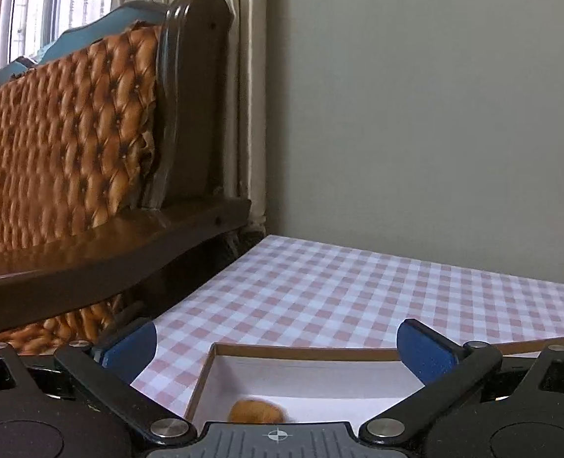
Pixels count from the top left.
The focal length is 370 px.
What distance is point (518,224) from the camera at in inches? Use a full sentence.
Point (518,224) appears at a camera distance of 18.3 inches.
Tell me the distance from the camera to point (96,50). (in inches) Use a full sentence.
Point (96,50) is at a depth of 20.0 inches.
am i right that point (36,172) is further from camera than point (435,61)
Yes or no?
yes
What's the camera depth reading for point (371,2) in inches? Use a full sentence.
Along the camera's viewing axis, point (371,2) is 18.6 inches out.
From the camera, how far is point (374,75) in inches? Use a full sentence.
The camera depth at point (374,75) is 19.9 inches.
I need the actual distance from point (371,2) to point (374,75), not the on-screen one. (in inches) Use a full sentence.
The distance separating point (371,2) and point (374,75) is roughly 4.8 inches.
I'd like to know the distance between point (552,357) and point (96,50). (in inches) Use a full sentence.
The distance of point (552,357) from point (96,50) is about 26.2 inches.
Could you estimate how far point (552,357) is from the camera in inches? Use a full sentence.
The estimated depth of point (552,357) from the camera is 2.9 inches.
